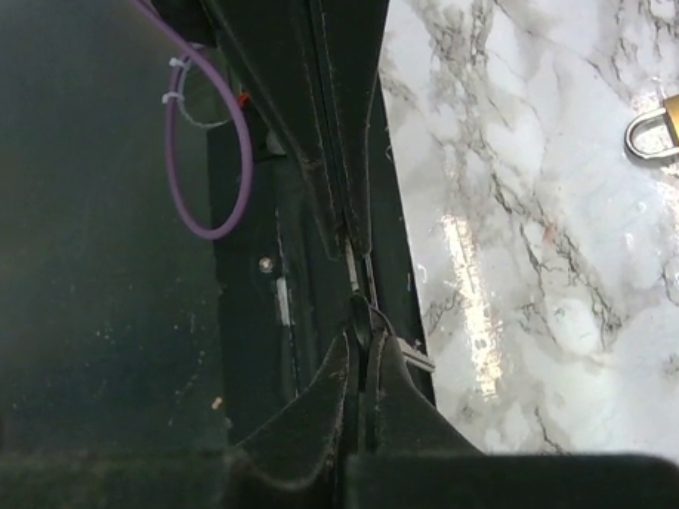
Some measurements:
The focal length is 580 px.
- How far away does the spot at (413, 113) sit from the point where this was shot, in inches? Tell me briefly.
- 16.3 in.
- How far away does the spot at (80, 130) sit from the point where this was shot, in inches? Tell me briefly.
- 23.5 in.
- How far away does the spot at (453, 348) sit from the point where this was shot, in inches? Tell me briefly.
- 14.1 in.
- How far away does the spot at (141, 330) sit from the point where this was shot, in inches? Tell me briefly.
- 19.4 in.
